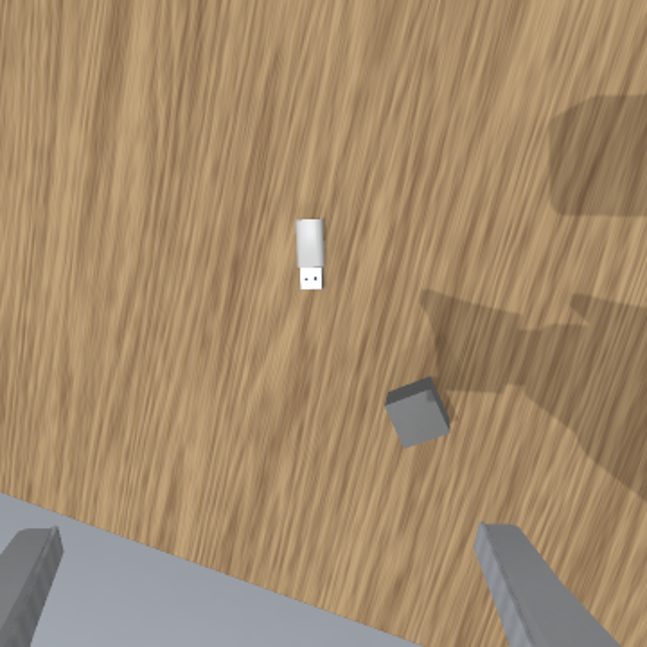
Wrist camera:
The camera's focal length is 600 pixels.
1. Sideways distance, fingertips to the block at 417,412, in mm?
Right: 75 mm.
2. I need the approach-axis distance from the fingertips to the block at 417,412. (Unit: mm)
Approx. 182 mm.
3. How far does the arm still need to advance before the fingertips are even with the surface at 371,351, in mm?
Approx. 219 mm.
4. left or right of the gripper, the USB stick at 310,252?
Right.
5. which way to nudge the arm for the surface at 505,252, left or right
Right.
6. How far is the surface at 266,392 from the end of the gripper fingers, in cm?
Approx. 26.2 cm.
